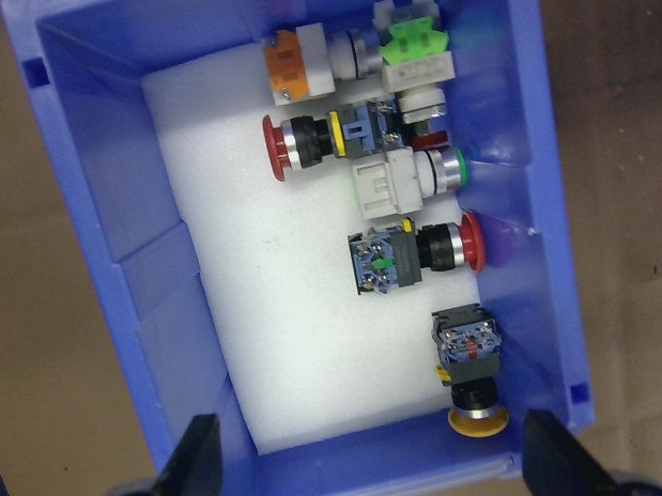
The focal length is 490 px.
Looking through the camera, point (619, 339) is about 37 cm away.
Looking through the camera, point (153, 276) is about 26 cm away.
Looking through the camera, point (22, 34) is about 21 cm away.
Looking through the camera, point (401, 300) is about 35 cm away.
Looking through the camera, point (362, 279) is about 30 cm away.
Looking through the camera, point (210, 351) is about 33 cm away.
